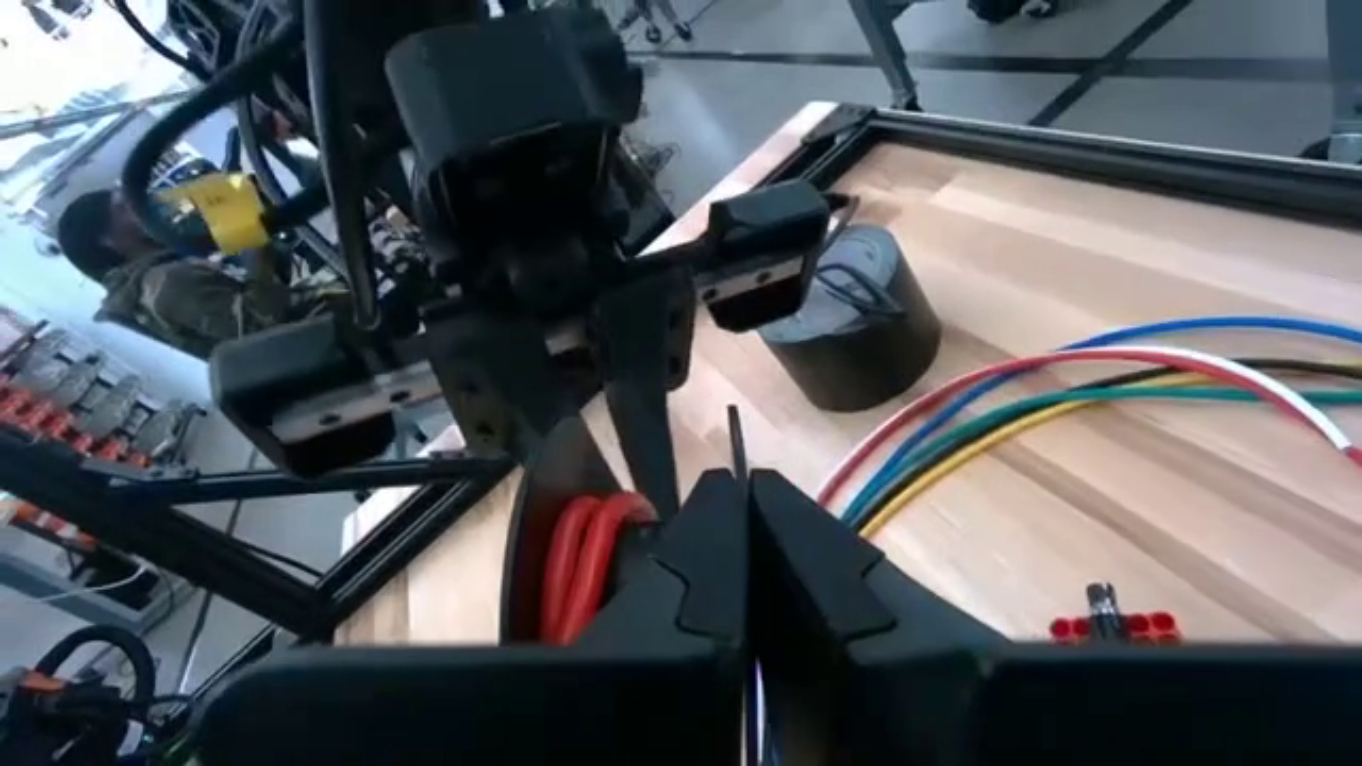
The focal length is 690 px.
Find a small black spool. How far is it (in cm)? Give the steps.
Location: (854, 347)
Opposite edges: (789, 375), (914, 279)
Size in the image = sqrt((914 - 789)^2 + (375 - 279)^2) = 158 px
True size: about 9.8 cm
Depth = focal length * true size / size in the image = 690 * 9.8 / 158 = 42.8 cm
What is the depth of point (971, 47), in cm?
232.1
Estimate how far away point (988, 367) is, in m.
0.418
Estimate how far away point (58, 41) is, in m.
4.003
